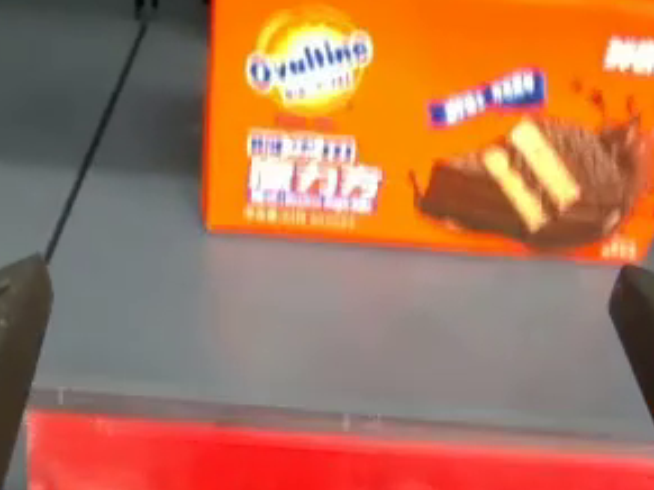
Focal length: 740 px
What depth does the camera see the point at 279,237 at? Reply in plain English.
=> The estimated depth of the point at 279,237 from the camera is 11.5in.
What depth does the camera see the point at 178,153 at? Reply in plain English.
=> The estimated depth of the point at 178,153 from the camera is 13.0in.
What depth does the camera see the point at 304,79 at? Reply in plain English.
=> The estimated depth of the point at 304,79 from the camera is 10.0in.
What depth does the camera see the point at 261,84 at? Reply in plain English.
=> The estimated depth of the point at 261,84 from the camera is 10.0in.
